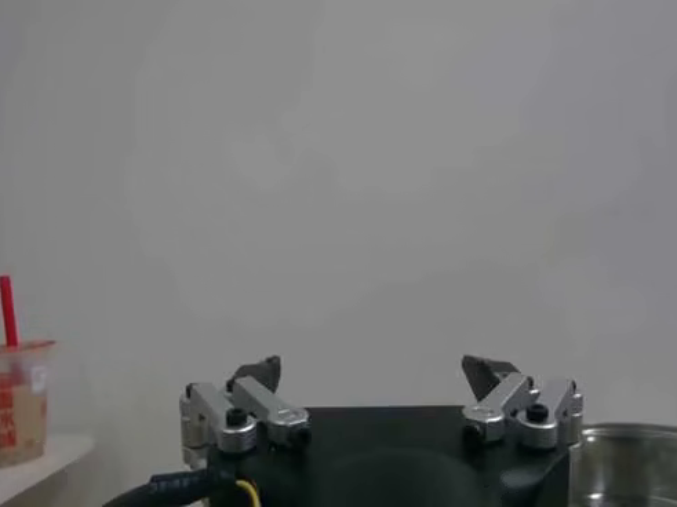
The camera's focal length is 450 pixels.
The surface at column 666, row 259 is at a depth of 614 mm.
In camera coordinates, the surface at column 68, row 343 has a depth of 676 mm.
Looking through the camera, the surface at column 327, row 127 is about 653 mm away.
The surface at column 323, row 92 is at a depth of 654 mm.
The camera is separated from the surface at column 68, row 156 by 682 mm.
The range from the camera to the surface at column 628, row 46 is 622 mm.
